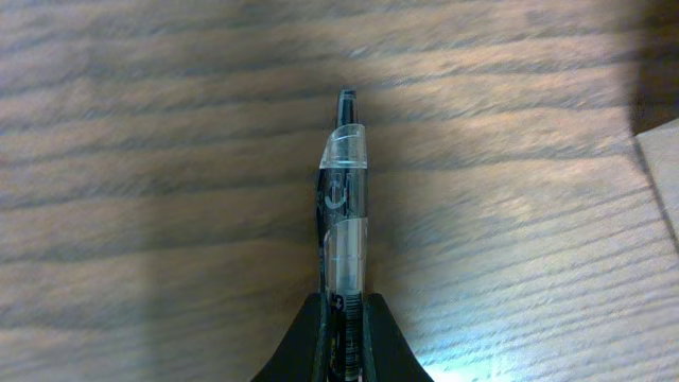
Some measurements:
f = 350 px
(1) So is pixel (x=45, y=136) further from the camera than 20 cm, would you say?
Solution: no
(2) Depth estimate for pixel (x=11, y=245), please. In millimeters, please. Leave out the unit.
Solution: 94
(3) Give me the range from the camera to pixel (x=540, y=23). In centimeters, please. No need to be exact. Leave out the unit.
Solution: 10
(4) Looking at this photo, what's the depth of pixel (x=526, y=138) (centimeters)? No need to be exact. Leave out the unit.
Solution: 10
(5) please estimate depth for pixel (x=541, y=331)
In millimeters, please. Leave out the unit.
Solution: 102
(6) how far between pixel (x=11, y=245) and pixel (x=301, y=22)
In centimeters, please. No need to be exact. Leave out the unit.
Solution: 10
